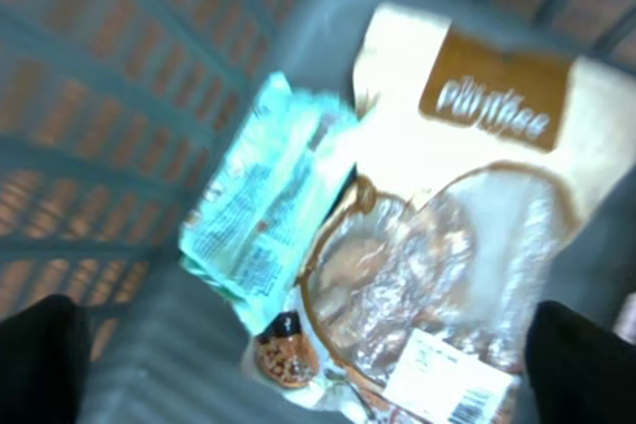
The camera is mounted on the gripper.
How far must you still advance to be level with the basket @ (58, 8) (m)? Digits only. 0.08
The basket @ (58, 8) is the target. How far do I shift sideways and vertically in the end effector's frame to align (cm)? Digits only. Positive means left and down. (7, -4)
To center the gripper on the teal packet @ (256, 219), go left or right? left
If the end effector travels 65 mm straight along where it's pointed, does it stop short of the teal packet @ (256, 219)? yep
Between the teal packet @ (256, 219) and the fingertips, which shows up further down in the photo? the fingertips
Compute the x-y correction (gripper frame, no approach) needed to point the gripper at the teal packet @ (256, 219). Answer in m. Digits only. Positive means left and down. (0.02, 0.08)
